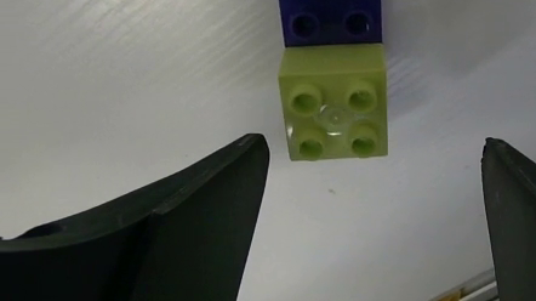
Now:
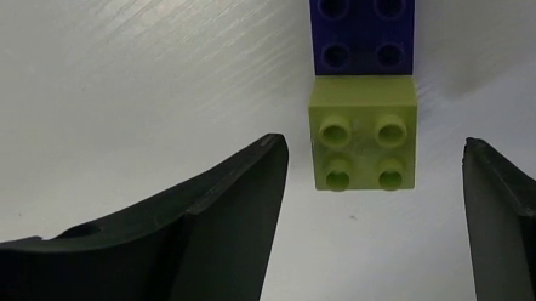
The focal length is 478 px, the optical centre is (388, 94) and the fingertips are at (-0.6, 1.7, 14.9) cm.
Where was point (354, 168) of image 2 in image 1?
[327, 136]
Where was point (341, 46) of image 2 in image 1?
[309, 16]
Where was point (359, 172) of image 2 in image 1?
[332, 141]
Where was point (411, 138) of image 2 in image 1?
[382, 104]
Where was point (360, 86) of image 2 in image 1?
[330, 55]
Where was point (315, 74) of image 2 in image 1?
[285, 45]
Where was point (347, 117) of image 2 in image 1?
[316, 85]
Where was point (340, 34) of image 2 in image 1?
[307, 4]
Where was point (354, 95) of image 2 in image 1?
[324, 63]
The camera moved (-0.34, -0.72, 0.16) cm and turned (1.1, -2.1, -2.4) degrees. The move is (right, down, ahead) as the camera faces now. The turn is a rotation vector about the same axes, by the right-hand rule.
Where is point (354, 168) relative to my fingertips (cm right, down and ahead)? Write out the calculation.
Match in image 1: (327, 136)
Lens distortion: small
Without the rotation = (327, 136) rotated by (-1.1, 2.1, 2.4) degrees = (343, 143)
Parallax in y = 143 - 168 = -25 px
Pixels from centre = 143 - 94 = 49 px
Depth = (focal length * move down - pixels from centre * move ahead) / parallax = (478 * (-0.72) - 49 * 0.16) / (-25) = (-344.16 - 7.84) / (-25) = -352 / (-25) = 14.1 cm
Right of the camera = (x - centre x) * depth / focal length = (354 - 388) * 14.1 / 478 = -1.0 cm
Down from the camera = (y - centre y) * depth / focal length = (168 - 94) * 14.1 / 478 = 2.2 cm
Offset = (right, down, depth) - fingertips = (-1.0, 2.2, 14.1) - (-0.6, 1.7, 14.9) = (-0.4, 0.5, -0.8) cm
Between the fingers? yes
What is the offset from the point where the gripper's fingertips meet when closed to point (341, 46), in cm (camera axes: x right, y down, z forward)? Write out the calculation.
Match in image 1: (309, 16)
Lens distortion: small
Without the rotation = (309, 16) rotated by (-1.1, 2.1, 2.4) degrees = (330, 23)
Parallax in y = 23 - 46 = -23 px
Pixels from centre = 23 - 94 = -71 px
Depth = (focal length * move down - pixels from centre * move ahead) / parallax = (478 * (-0.72) - (-71) * 0.16) / (-23) = (-344.16 - (-11.36)) / (-23) = -332.8 / (-23) = 14.5 cm
Right of the camera = (x - centre x) * depth / focal length = (341 - 388) * 14.5 / 478 = -1.4 cm
Down from the camera = (y - centre y) * depth / focal length = (46 - 94) * 14.5 / 478 = -1.5 cm
Offset = (right, down, depth) - fingertips = (-1.4, -1.5, 14.5) - (-0.6, 1.7, 14.9) = (-0.8, -3.2, -0.4) cm
Between the fingers? no
